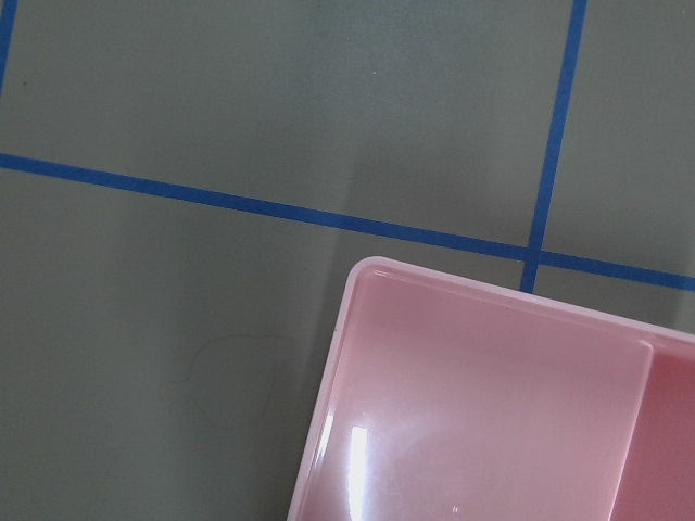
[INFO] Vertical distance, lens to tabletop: 0.366 m
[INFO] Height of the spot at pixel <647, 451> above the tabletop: 0.019 m
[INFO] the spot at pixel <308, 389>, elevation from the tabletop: 0.000 m
